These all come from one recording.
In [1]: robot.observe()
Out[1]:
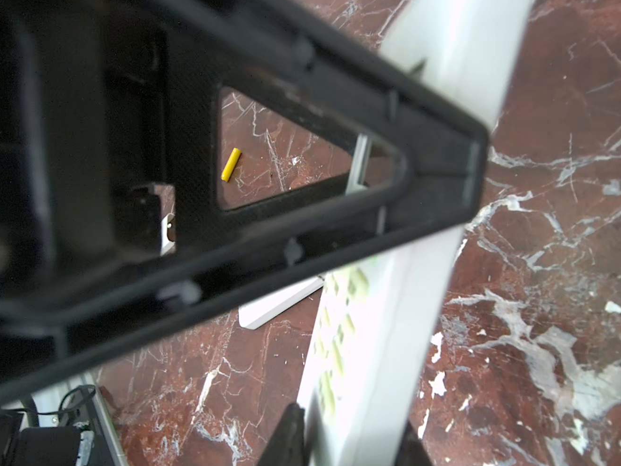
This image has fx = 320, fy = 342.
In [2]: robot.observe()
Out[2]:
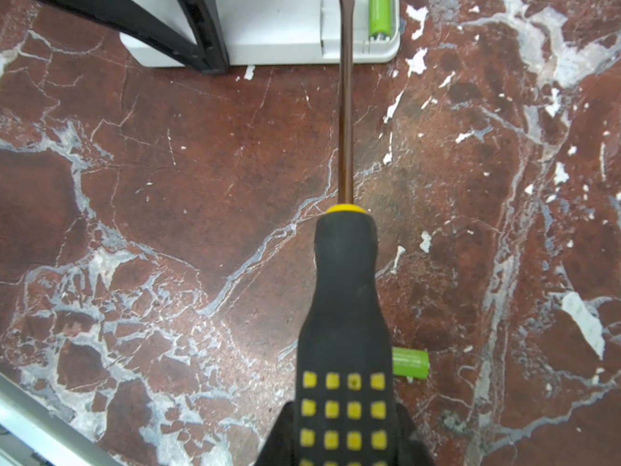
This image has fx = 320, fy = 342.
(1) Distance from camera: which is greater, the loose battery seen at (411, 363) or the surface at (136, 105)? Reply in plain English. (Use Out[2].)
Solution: The surface at (136, 105) sits farther back.
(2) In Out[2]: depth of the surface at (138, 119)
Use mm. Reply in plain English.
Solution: That's 172 mm.
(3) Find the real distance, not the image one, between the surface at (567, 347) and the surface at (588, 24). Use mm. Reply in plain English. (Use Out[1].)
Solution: About 196 mm, straight-line.
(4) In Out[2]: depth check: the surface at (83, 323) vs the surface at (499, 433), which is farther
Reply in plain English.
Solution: The surface at (83, 323), it's more distant.
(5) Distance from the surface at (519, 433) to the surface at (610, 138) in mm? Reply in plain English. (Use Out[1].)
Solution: roughly 157 mm
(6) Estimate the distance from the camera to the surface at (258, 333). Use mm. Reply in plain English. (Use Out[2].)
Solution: It's 149 mm away.
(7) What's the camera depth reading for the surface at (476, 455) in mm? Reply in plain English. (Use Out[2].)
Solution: Around 128 mm.
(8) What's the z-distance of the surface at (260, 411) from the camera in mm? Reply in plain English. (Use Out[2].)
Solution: Close to 144 mm.
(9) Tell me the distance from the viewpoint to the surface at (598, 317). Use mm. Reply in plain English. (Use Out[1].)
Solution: That's 141 mm.
